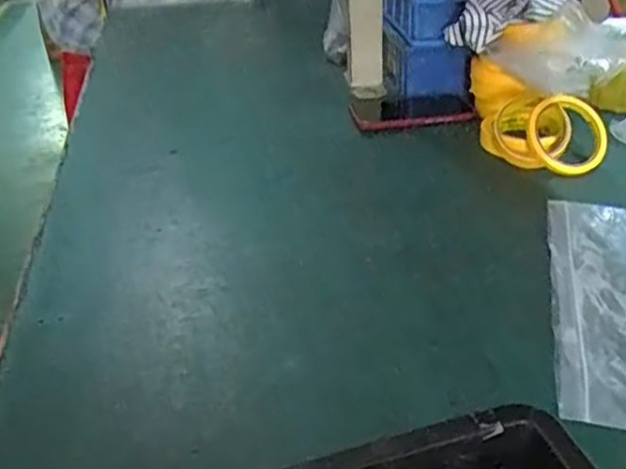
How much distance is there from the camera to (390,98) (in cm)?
101.1

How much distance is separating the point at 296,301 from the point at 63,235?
28.5 cm

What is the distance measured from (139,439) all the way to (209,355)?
0.09 metres

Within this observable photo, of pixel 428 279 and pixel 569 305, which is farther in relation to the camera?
pixel 428 279

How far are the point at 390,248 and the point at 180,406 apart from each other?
250mm

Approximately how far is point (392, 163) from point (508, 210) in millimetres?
169

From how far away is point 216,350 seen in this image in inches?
21.30

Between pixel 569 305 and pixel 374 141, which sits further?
pixel 374 141

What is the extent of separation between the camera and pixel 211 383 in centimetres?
51.7

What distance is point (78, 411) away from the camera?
49.9 cm

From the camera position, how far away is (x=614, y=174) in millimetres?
779

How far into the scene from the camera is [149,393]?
19.97 inches

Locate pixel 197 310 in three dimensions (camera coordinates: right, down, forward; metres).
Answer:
(-0.099, 0.066, 0.581)

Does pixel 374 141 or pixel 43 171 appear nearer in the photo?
pixel 374 141

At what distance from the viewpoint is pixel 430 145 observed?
0.88 m

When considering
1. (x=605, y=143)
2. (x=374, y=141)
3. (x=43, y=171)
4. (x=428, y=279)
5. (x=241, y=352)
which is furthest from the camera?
(x=43, y=171)

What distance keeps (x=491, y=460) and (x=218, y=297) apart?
29.4 cm

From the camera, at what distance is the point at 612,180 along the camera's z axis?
2.532 ft

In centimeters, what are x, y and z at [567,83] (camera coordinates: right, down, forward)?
(32.0, -19.1, 83.4)

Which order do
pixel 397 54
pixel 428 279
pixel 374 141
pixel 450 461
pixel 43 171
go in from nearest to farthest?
pixel 450 461 → pixel 428 279 → pixel 374 141 → pixel 397 54 → pixel 43 171

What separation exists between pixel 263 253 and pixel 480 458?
32.3cm

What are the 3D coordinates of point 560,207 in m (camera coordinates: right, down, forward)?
(0.252, -0.027, 0.675)

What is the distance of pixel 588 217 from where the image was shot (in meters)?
0.67
